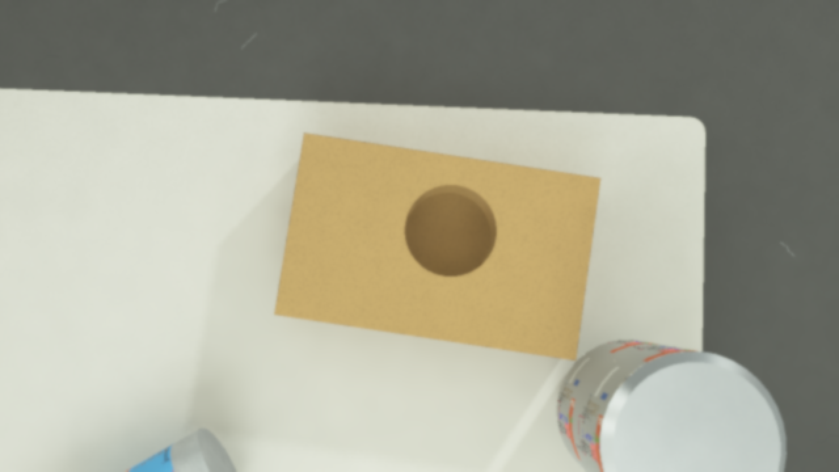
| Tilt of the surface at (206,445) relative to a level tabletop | 89° |
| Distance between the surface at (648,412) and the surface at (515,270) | 10.3 cm |
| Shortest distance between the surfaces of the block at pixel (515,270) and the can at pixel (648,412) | 0.6 cm |
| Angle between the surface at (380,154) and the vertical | 90° |
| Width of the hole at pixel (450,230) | 4.5 cm |
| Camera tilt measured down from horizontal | 86° |
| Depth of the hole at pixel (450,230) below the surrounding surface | 3.1 cm |
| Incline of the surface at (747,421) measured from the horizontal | 0° |
